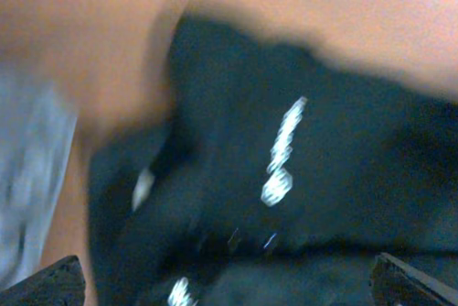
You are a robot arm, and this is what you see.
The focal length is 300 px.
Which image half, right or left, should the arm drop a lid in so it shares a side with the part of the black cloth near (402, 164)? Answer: right
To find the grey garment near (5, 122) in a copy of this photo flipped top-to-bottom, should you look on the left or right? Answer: left
